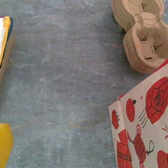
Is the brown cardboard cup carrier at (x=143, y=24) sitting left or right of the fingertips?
Right
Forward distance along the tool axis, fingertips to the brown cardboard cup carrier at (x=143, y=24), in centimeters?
33.4 centimeters
